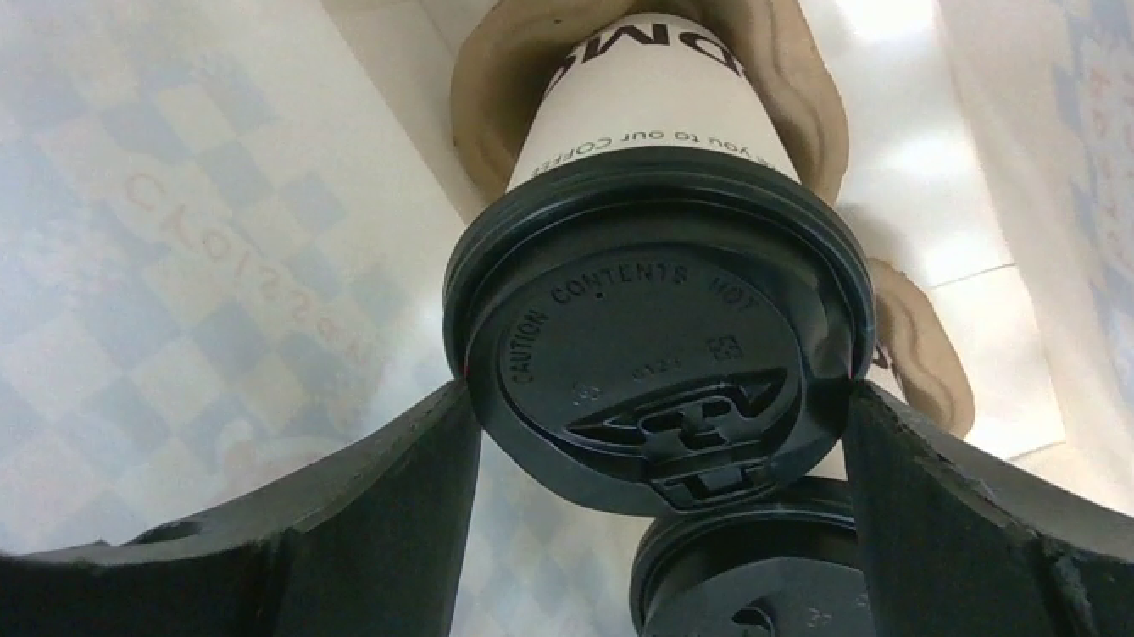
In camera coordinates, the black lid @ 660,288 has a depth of 13 cm.
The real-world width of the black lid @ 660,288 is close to 8 cm.
